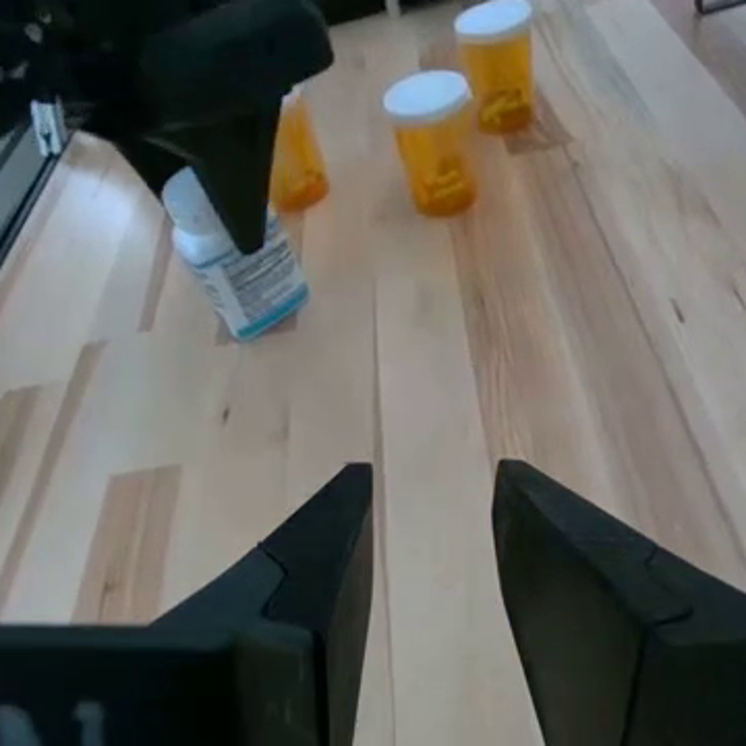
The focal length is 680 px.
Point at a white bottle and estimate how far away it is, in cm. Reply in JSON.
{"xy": [253, 282], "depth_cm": 33.9}
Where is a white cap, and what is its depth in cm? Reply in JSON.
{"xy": [429, 94], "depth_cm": 35.0}
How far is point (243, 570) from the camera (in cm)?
7.0
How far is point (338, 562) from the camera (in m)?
0.071
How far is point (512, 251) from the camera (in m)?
0.353
